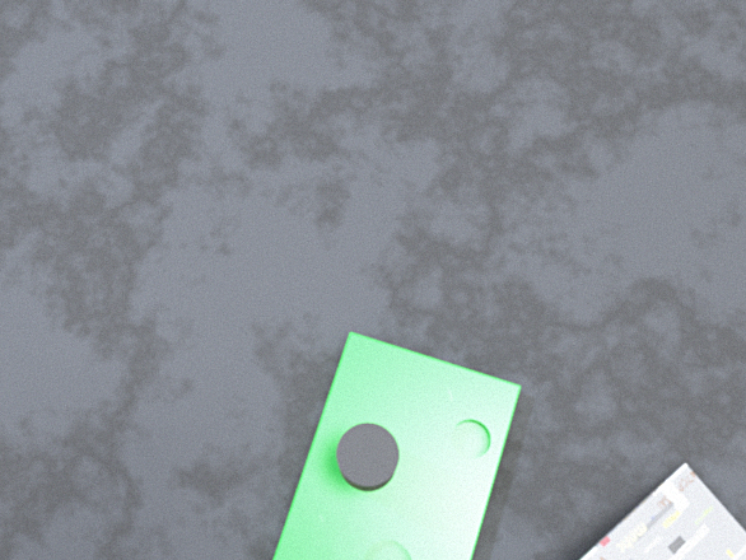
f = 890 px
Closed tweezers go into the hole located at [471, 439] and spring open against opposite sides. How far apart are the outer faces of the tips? 0.6 inches
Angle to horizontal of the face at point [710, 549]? 21 degrees
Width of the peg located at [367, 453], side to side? 0.9 inches
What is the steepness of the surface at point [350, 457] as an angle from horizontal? 0 degrees
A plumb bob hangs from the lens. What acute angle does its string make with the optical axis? 17 degrees
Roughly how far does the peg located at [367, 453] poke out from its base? 1.4 inches
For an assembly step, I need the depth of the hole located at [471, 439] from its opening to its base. 0.3 inches
